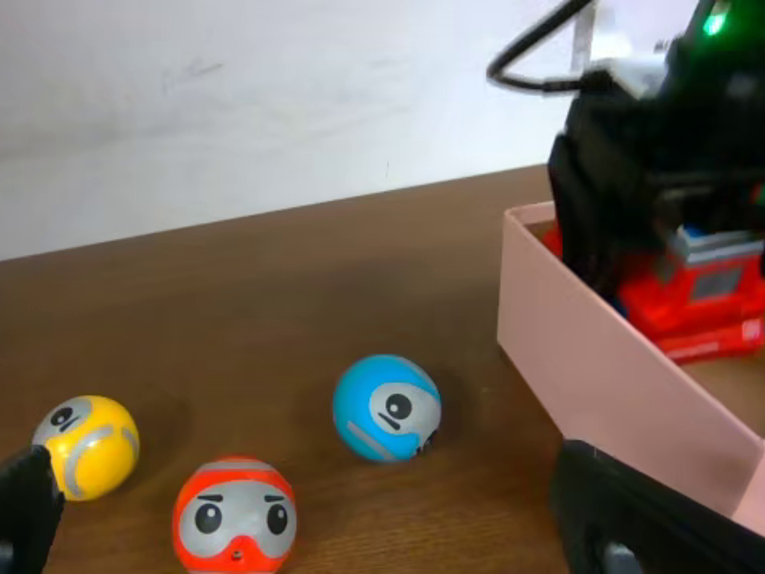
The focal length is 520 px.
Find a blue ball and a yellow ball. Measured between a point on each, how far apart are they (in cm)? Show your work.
Blue ball: at (388, 404), depth ≈ 26.3 cm
Yellow ball: at (86, 431), depth ≈ 27.7 cm
Offset in the image plane ≈ 16.1 cm
Depth offset = 27.7 - 26.3 = 1.4 cm
Straight-line distance = √(offset in the image plane² + depth offset²) = √(16.1² + 1.4²) = 16.2 cm
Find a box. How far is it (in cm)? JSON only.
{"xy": [702, 423], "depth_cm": 17.9}
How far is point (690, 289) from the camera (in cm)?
23.3
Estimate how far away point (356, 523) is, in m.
0.267
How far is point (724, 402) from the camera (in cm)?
28.9
